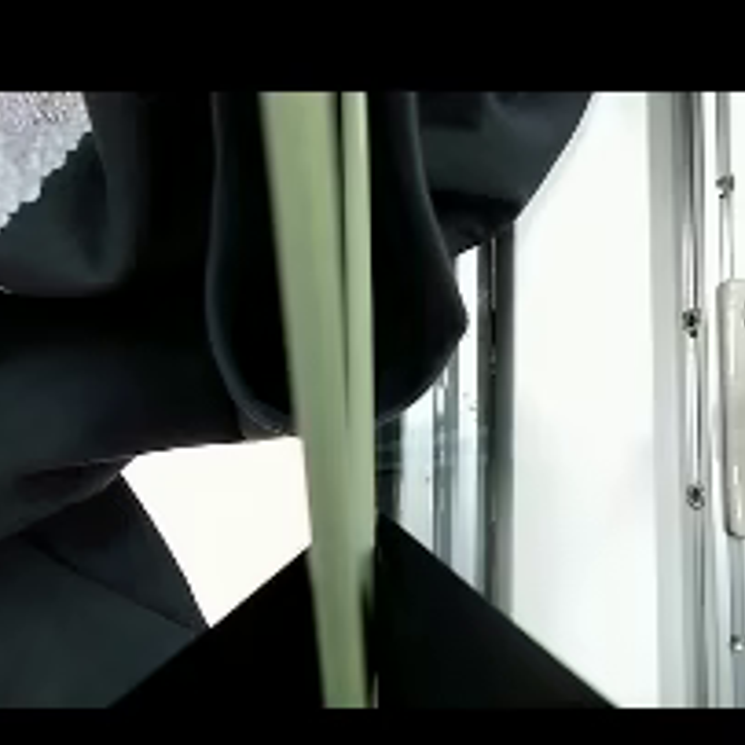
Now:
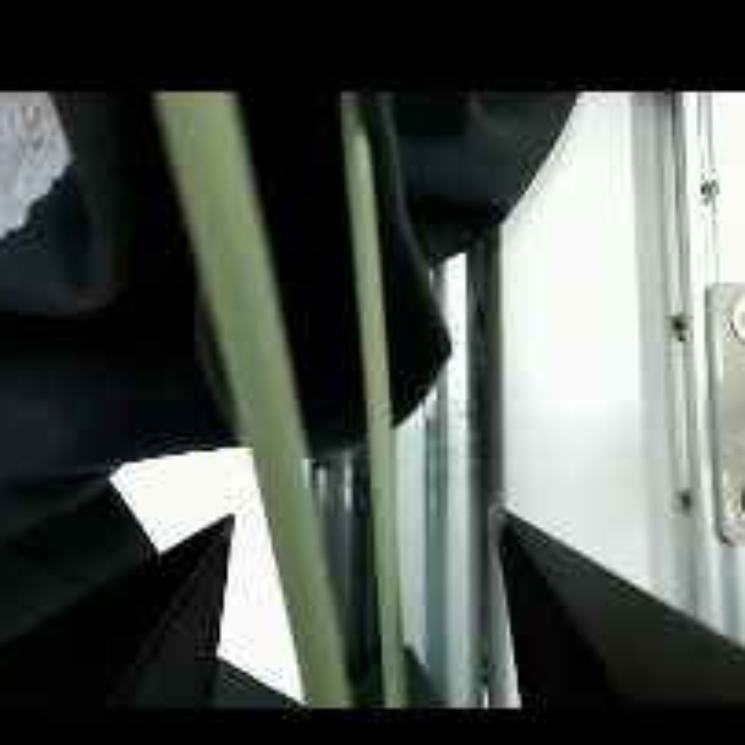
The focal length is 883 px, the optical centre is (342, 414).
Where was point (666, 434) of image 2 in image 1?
[676, 430]
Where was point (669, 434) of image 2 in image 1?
[680, 430]
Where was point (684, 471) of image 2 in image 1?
[694, 466]
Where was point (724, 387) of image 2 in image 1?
[736, 382]
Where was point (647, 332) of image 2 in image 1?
[660, 327]
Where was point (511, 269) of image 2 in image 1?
[524, 264]
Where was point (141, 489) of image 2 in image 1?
[155, 480]
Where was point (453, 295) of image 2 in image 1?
[466, 289]
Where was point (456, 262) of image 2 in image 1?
[470, 256]
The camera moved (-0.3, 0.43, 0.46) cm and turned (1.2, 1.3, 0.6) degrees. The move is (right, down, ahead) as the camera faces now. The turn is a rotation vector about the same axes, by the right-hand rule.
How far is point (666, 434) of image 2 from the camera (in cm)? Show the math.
Same point in image 1: (676, 430)
Lens distortion: small
Without the rotation = (676, 430) rotated by (-1.2, -1.3, -0.6) degrees = (654, 445)
Shift in x = 654 - 666 = -12 px
Pixels from centre = 654 - 342 = 312 px
Depth = (focal length * move right - pixels from centre * move ahead) / shift = (883 * (-0.3) - 312 * 0.46) / (-12) = (-264.9 - 143.52) / (-12) = -408.42 / (-12) = 34.0 cm
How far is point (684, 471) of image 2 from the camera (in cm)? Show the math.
Same point in image 1: (694, 466)
Lens distortion: small
Without the rotation = (694, 466) rotated by (-1.2, -1.3, -0.6) degrees = (672, 480)
Shift in x = 672 - 684 = -12 px
Pixels from centre = 672 - 342 = 330 px
Depth = (focal length * move right - pixels from centre * move ahead) / shift = (883 * (-0.3) - 330 * 0.46) / (-12) = (-264.9 - 151.8) / (-12) = -416.7 / (-12) = 34.7 cm
